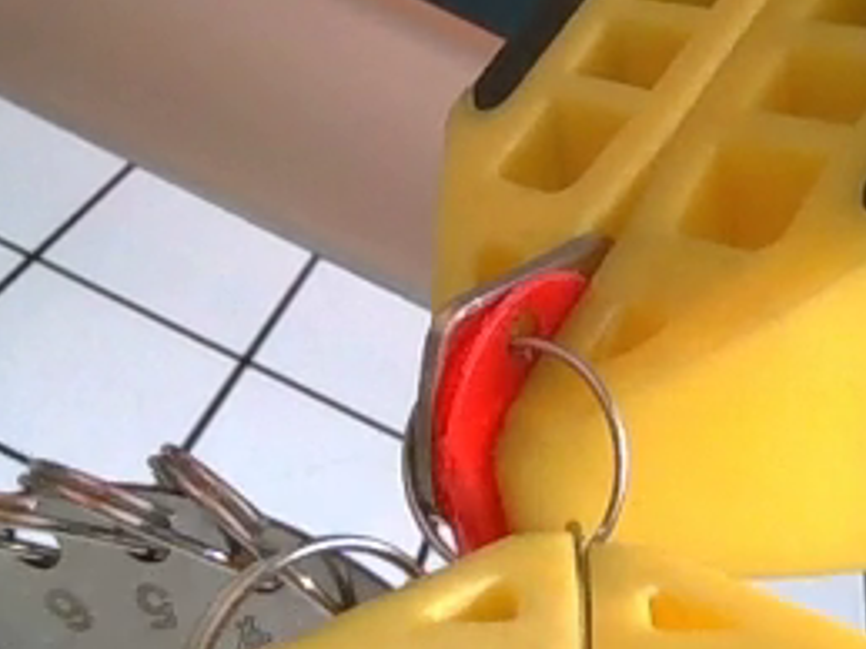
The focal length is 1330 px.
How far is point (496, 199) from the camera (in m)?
0.117
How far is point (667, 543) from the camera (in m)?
0.105
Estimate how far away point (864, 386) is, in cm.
10.2
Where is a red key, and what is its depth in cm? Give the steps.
Location: (476, 396)
Opposite edges: (437, 529), (523, 269)
Size in the image = sqrt((523 - 437)^2 + (529 - 269)^2) = 274 px
Physical size: about 2.1 cm
Depth = focal length * physical size / size in the image = 1330 * 2.1 / 274 = 10.2 cm
